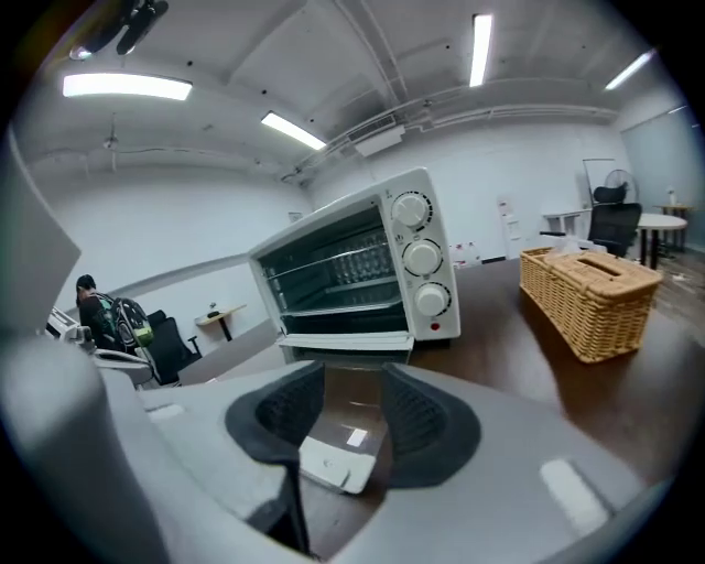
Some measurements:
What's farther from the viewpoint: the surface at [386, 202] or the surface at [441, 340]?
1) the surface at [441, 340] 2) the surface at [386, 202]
1
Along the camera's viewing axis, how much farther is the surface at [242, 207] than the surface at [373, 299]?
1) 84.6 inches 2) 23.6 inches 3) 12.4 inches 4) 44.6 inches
1
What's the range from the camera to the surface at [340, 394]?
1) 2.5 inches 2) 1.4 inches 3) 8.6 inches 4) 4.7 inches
3
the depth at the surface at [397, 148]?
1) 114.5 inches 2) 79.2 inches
1
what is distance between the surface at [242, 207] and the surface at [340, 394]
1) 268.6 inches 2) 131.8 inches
2
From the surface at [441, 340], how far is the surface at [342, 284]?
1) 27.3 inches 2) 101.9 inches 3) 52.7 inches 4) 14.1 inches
4
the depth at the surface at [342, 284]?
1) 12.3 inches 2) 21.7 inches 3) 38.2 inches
2
